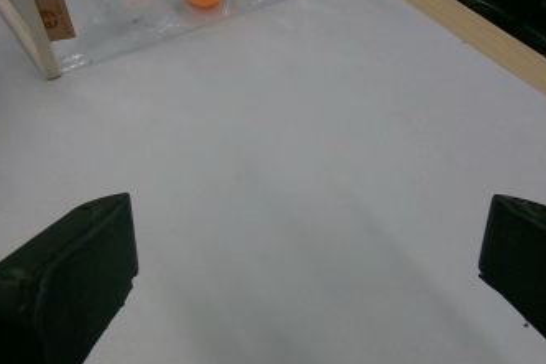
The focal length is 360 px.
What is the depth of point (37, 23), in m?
0.24
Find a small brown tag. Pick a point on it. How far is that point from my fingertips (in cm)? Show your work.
Where the fingertips would meet: pixel (305, 204), depth ~ 11.2 cm
Small brown tag: pixel (51, 5), depth ~ 23.8 cm
Ahead = object depth - fingertip depth = 23.8 - 11.2 = 12.6 cm
Right of the fingertips ~ -16.0 cm
Down from the fingertips ~ -12.6 cm
Straight-line distance = sqrt(ahead**2 + right**2 + down**2) = sqrt(12.6**2 + (-16.0)**2 + (-12.6)**2) = 23.9 cm
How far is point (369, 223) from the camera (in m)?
0.23
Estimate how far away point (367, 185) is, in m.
0.25
